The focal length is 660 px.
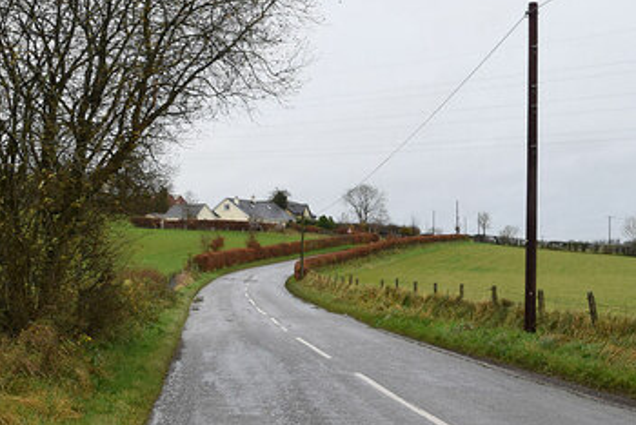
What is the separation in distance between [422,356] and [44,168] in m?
8.67

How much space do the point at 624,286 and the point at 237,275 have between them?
33.1 m

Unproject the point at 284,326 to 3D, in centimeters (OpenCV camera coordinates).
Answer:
(-117, 395, 2252)

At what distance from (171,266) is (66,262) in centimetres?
5008

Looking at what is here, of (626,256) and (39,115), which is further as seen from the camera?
(626,256)

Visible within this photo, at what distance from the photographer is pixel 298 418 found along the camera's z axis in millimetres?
8468

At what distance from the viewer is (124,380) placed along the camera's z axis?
10.3 metres

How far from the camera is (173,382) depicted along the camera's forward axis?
37.8 ft

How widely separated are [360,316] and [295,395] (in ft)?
49.8

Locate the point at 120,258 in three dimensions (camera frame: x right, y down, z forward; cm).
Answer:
(-399, 95, 1317)

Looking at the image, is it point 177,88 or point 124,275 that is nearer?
point 177,88

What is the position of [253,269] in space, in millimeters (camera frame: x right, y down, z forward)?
(-6824, 6102, 68873)

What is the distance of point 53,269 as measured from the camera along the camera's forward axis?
10.6 m

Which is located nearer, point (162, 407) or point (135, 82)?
point (162, 407)

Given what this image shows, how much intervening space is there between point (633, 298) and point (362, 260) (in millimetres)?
39115

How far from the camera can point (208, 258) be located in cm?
6274

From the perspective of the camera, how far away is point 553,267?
6404 centimetres

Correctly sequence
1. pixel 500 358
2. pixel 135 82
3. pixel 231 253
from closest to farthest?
pixel 135 82 → pixel 500 358 → pixel 231 253

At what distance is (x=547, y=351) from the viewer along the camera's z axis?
1285 cm

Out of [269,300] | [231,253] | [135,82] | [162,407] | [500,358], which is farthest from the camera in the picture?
[231,253]

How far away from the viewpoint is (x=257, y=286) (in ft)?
161

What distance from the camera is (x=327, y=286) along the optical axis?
40.1m

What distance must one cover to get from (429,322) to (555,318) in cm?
471
